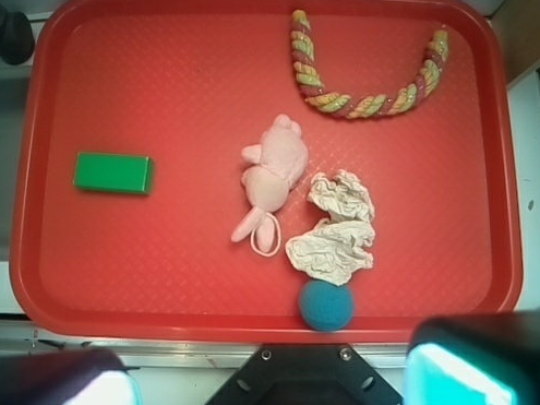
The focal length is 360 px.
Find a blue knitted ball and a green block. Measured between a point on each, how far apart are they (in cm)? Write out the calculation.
Blue knitted ball: at (325, 306), depth: about 26.3 cm
Green block: at (114, 173), depth: about 28.4 cm
Gap in the image plane: about 19.3 cm
Depth gap = 28.4 - 26.3 = 2.1 cm
Straight-line distance = sqrt(gap in the image plane^2 + depth gap^2) = sqrt(19.3^2 + 2.1^2) = 19.4 cm
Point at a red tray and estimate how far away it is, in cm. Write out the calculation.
Location: (163, 35)
Edge pixels: (19, 164), (512, 164)
Size in pixels = 512 - 19 = 493 px
True size: about 40.2 cm
Distance from the camera = focal length * true size / size in pixels = 360 * 40.2 / 493 = 29.4 cm
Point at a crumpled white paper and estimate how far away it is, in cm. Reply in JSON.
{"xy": [335, 231], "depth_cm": 26.3}
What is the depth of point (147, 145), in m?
0.296
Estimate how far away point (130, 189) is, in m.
0.283
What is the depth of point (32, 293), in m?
0.274
